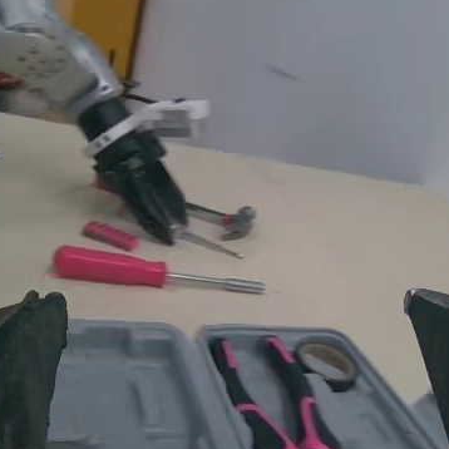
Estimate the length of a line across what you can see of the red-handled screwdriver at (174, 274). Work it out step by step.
Physical span ≈ 17.3 cm
Edges: (53, 260), (265, 286)
Span in the image = √((265 − 53)² + (286 − 260)²) = 214 px
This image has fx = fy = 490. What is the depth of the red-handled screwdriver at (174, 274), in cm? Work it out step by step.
Depth = focal length × physical span ÷ span in the image = 490 × 17.3 ÷ 214 = 39.6 cm
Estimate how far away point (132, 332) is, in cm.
29.8
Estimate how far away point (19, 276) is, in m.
0.356
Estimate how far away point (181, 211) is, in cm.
45.9
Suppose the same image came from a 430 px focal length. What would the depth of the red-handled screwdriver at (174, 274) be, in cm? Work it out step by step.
Depth = focal length × physical span ÷ span in the image = 430 × 17.3 ÷ 214 = 34.8 cm
